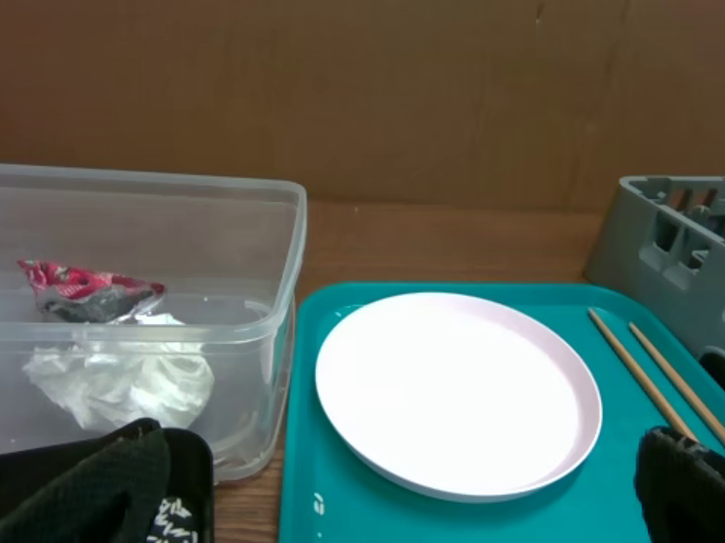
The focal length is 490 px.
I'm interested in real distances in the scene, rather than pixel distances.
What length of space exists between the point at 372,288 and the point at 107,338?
0.763ft

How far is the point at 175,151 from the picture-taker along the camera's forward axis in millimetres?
591

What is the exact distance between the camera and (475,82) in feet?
1.788

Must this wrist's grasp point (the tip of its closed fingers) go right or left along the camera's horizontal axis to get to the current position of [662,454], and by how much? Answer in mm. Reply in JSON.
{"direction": "right", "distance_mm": 46}

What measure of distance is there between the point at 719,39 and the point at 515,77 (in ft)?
0.783

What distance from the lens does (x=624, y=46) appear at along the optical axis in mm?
525

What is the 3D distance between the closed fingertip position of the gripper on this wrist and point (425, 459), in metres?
0.204

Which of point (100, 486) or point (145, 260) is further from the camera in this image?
point (145, 260)

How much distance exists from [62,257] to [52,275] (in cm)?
6.4

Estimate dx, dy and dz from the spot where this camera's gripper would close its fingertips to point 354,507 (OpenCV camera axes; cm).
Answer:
(-1.1, 9.1, 16.4)

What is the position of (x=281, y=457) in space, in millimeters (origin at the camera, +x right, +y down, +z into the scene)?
(-46, 107, 286)

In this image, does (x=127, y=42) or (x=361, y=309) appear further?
(x=127, y=42)

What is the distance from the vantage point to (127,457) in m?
0.085

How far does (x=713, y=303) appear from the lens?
1.146ft

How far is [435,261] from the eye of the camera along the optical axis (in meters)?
0.496

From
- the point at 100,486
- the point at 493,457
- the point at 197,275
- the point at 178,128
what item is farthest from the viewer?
the point at 178,128

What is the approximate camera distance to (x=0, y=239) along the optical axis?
0.381m

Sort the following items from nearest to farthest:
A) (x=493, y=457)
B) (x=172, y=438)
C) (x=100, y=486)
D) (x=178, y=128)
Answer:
(x=100, y=486) < (x=172, y=438) < (x=493, y=457) < (x=178, y=128)

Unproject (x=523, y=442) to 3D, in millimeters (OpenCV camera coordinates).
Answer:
(99, 105, 293)

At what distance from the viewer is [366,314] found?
0.373 metres

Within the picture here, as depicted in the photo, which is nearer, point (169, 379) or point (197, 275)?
point (169, 379)

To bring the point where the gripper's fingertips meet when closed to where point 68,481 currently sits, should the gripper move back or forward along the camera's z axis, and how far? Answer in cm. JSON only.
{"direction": "back", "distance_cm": 2.3}

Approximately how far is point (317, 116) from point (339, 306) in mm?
262

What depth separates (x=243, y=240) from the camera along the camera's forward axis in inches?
15.15

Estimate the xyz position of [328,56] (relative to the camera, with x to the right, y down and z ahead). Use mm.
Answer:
(-36, -232, 533)

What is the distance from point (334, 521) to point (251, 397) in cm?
7.7

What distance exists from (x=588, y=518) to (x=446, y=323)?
0.558 feet
